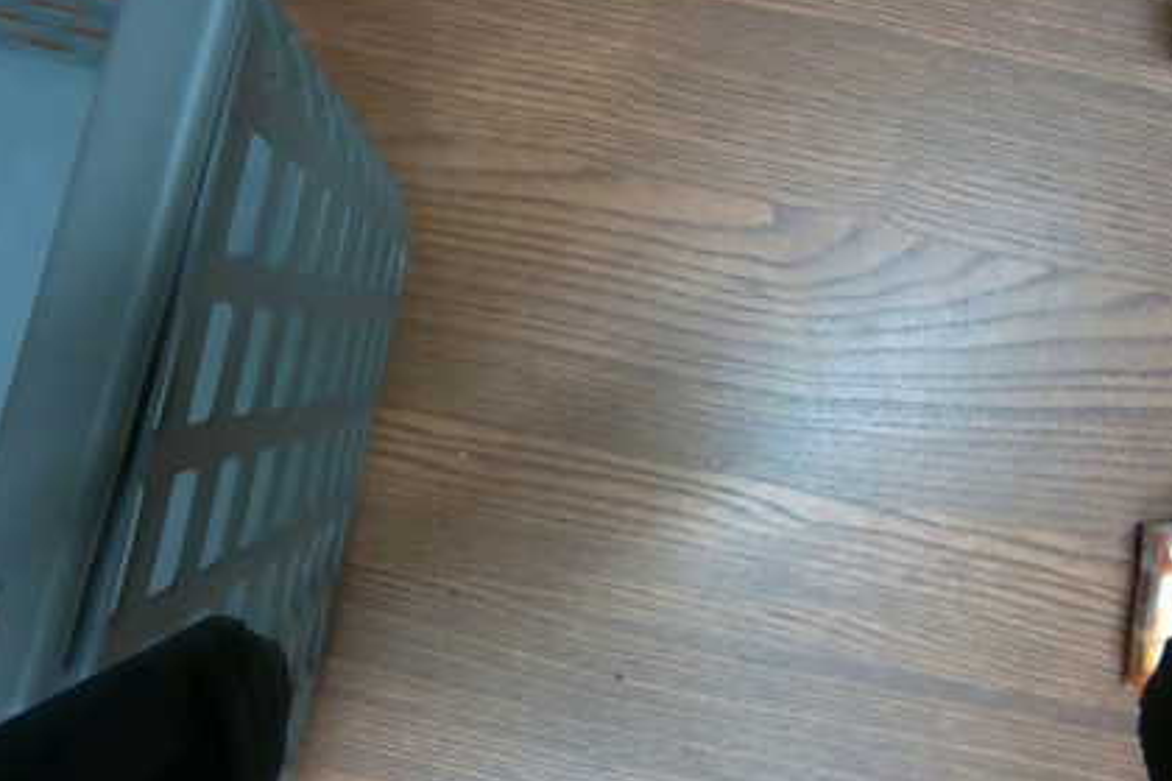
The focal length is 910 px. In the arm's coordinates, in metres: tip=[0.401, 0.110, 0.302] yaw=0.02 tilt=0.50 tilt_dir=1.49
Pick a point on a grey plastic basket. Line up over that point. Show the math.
Grey plastic basket: at (107, 199)
Spot straight below the gripper: (659, 460)
Gap right in the image ≈ -0.075 m
Gap up in the image ≈ 0.054 m
Image right, in the arm's axes = (cos(yaw), sin(yaw)) = (cos(0.02), sin(0.02)) = (1.000, 0.020)
Image up, in the arm's axes = (-sin(yaw), cos(yaw)) = (-0.020, 1.000)
Move = gap right × image right + gap up × image up = -0.075 × (1.000, 0.020) + 0.054 × (-0.020, 1.000) = (-0.076, 0.052) m
Target = tip + move = (0.401, 0.110) + (-0.076, 0.052) = (0.325, 0.162) m
Distance to move = √((-0.076)² + 0.052²) = 0.092 m
Already lined up (within 0.02 m)? 0.092 ≥ 0.02, so no
